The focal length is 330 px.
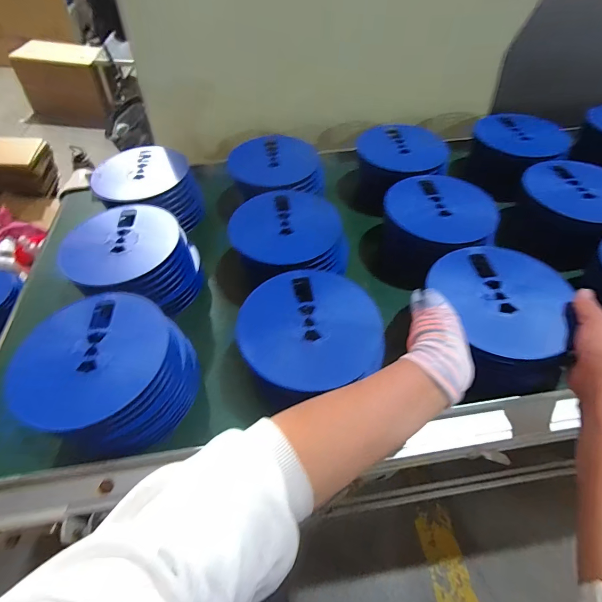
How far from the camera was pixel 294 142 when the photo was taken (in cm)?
68.9

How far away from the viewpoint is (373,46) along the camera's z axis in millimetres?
940

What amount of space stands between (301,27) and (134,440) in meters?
1.025

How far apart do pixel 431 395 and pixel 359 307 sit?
0.484 feet

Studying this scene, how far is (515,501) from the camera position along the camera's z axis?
1247 millimetres

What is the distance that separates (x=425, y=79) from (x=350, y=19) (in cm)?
29.6

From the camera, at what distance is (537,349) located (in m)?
0.383

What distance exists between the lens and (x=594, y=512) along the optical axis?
0.291 meters

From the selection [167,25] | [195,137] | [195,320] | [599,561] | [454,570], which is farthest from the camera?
[454,570]

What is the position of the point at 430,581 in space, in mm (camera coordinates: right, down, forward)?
(445, 970, 1184)

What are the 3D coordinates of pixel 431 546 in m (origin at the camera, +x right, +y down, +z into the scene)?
(0.481, 0.911, 1.267)

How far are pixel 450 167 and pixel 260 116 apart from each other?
0.518 metres

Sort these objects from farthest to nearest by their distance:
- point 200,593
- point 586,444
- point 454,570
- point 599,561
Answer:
point 454,570 > point 586,444 > point 599,561 > point 200,593

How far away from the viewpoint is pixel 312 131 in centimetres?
101.8

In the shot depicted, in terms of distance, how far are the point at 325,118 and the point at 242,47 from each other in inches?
12.20

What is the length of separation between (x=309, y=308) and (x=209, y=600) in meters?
0.294

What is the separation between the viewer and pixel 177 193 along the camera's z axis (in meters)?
0.602

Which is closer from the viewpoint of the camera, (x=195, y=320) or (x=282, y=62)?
(x=195, y=320)

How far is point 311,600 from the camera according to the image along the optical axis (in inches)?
43.60

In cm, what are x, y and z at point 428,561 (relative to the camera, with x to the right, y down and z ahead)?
(46.1, 95.0, 124.5)

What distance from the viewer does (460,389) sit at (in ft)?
1.098

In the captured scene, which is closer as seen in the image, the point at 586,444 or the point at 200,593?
the point at 200,593

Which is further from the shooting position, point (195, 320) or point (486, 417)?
point (195, 320)
